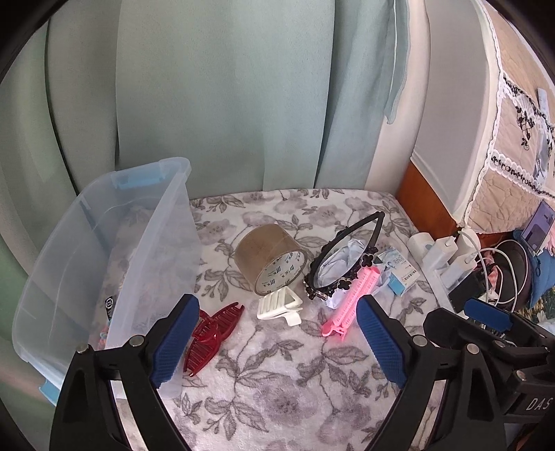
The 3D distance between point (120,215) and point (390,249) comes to 19 inches.
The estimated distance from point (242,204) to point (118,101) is 13 inches.
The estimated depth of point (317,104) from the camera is 11 inches.
